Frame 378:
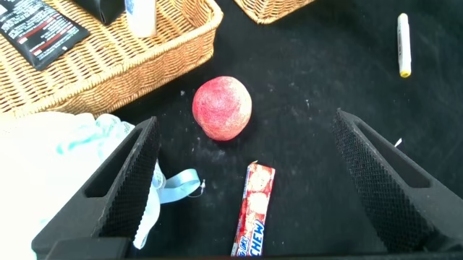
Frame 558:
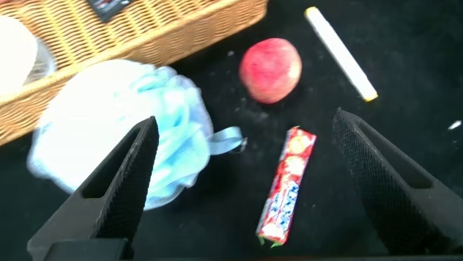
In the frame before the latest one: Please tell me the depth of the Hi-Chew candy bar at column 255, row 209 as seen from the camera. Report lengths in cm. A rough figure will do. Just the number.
25
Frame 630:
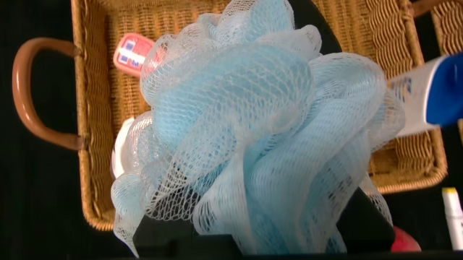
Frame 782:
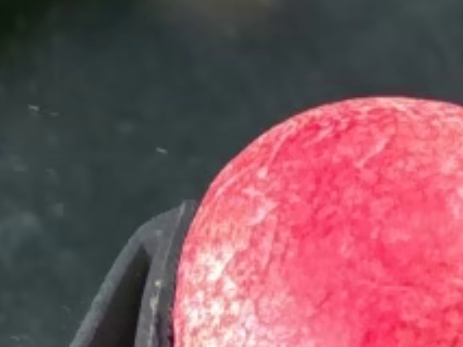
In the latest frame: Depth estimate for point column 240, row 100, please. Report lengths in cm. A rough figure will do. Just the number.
15
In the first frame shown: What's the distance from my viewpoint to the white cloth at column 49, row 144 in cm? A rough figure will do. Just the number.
16
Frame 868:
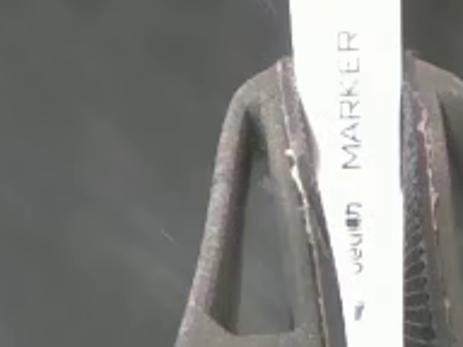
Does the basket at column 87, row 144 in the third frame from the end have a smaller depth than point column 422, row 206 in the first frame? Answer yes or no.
No
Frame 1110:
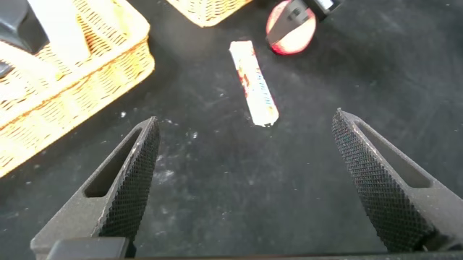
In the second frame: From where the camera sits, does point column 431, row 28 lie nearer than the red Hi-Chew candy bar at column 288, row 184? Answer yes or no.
No
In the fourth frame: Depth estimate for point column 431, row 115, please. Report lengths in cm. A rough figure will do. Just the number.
10
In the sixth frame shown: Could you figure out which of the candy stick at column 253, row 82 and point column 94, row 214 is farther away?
candy stick at column 253, row 82
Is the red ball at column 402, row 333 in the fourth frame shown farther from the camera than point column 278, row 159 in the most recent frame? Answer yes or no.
No
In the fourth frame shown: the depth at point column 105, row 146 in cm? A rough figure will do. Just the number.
15
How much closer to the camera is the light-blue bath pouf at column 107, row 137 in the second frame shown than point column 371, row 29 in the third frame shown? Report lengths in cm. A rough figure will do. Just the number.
16
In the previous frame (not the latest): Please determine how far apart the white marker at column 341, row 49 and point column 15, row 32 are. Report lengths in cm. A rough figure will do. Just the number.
13
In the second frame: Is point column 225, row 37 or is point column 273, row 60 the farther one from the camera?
point column 225, row 37
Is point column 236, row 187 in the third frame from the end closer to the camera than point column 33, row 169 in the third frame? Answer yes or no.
Yes
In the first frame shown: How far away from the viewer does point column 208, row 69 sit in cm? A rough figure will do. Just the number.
33
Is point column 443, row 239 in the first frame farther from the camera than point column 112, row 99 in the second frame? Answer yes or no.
No
